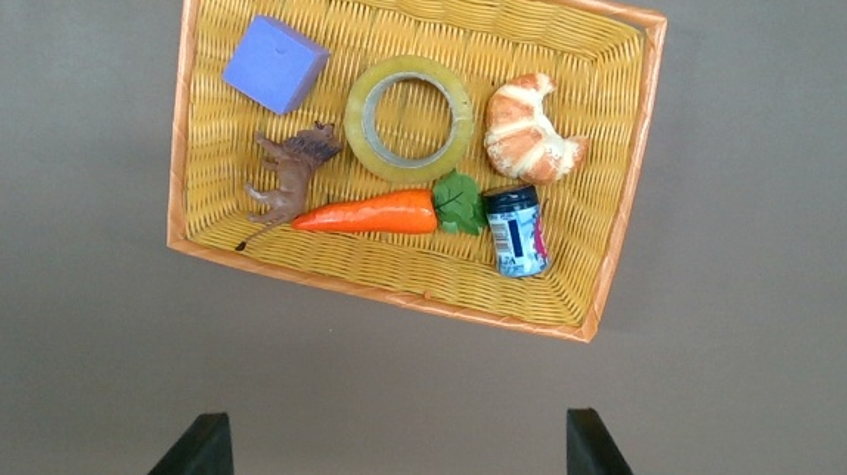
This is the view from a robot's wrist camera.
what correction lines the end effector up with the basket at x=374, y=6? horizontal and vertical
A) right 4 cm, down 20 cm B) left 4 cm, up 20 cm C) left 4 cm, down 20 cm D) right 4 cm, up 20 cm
B) left 4 cm, up 20 cm
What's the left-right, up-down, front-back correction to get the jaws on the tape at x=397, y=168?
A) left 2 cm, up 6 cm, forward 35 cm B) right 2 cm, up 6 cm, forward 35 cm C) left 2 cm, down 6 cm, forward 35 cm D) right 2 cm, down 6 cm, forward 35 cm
A) left 2 cm, up 6 cm, forward 35 cm
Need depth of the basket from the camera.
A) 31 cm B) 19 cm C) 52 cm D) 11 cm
C) 52 cm
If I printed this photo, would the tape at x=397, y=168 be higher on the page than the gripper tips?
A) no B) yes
B) yes
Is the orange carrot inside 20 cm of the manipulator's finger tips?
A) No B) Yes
A) No
